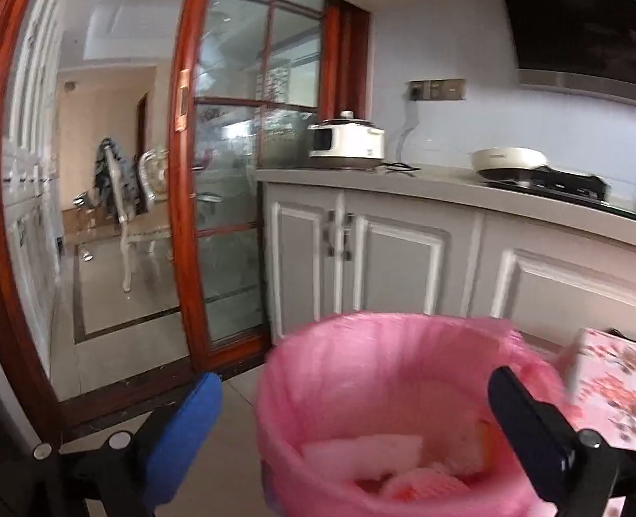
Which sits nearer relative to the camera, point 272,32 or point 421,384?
point 421,384

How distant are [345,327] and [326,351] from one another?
0.103ft

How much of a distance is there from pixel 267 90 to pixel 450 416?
131.8 cm

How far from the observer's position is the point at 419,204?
677 millimetres

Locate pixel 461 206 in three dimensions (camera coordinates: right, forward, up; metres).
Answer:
(0.284, 0.603, 0.108)

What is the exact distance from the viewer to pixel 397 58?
4.018 feet

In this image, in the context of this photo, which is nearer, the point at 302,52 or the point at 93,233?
the point at 302,52

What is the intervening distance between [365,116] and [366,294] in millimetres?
939

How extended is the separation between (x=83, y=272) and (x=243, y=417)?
2.521 metres

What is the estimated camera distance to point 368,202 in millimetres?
785

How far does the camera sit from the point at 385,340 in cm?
33.6

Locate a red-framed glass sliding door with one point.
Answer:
(199, 171)

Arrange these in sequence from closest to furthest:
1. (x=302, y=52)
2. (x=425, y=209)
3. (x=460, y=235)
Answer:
(x=460, y=235)
(x=425, y=209)
(x=302, y=52)

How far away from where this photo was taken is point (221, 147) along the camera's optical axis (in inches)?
45.52

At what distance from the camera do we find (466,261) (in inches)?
24.36

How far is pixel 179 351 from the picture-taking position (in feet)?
4.704

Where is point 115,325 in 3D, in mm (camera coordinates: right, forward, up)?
(-1223, 1638, -370)

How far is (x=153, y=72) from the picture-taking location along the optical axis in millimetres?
3846

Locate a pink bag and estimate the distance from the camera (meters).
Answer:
[304, 377], 0.292 meters
